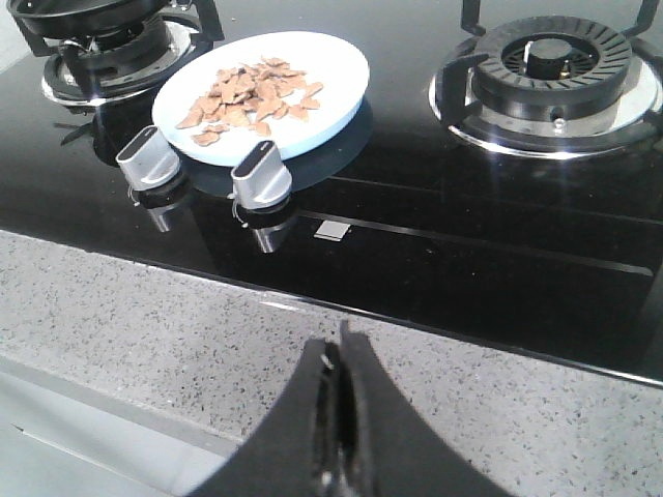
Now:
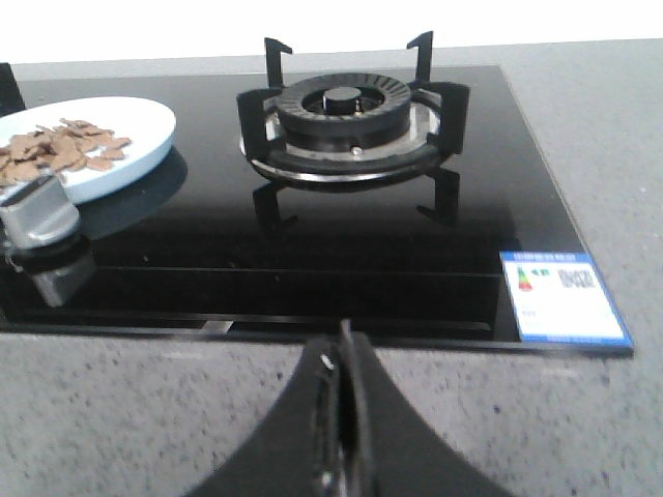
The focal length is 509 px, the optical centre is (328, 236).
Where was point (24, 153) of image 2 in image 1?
[234, 98]
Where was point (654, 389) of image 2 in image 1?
out of view
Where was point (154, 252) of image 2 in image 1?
[356, 222]
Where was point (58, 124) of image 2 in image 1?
[257, 62]
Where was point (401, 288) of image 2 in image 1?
[600, 303]
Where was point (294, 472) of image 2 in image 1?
on the gripper
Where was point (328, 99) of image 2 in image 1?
[532, 56]
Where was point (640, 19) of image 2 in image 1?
out of view
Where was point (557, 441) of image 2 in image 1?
out of view
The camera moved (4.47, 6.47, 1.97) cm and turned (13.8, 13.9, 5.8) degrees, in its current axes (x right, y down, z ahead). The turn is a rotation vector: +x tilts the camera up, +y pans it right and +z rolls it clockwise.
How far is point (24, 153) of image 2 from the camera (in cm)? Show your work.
Same point in image 1: (234, 98)
Lens distortion: small
Without the rotation = (234, 98) rotated by (-13.8, -13.9, -5.8) degrees = (95, 235)
Disparity in y = 235 - 153 = 82 px
Pixels from centre = 235 - 236 = -1 px
Depth = (focal length × move down - pixels from centre × move ahead) / disparity = (509 × 6.47 - (-1) × 1.97) / 82 = (3293.23 - (-1.97)) / 82 = 3295.2 / 82 = 40.2 cm
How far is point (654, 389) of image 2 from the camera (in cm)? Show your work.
Same point in image 1: out of view, so can't triangulate
Depth by eye ≈ 21.3 cm
